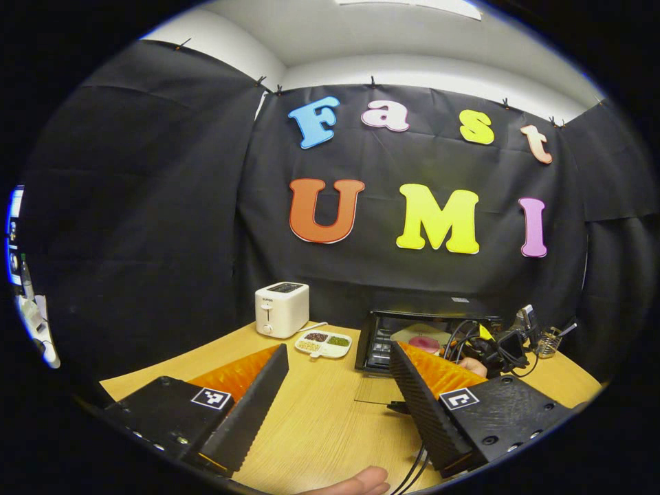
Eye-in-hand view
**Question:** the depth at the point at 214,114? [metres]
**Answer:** 0.659

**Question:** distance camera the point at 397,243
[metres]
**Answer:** 0.791

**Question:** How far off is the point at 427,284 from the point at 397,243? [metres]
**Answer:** 0.213

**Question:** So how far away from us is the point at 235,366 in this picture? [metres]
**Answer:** 0.101

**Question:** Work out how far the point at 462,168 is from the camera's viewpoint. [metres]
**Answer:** 0.748

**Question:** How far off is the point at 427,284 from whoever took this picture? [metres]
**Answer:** 0.750

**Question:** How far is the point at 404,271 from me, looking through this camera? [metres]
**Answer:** 0.774

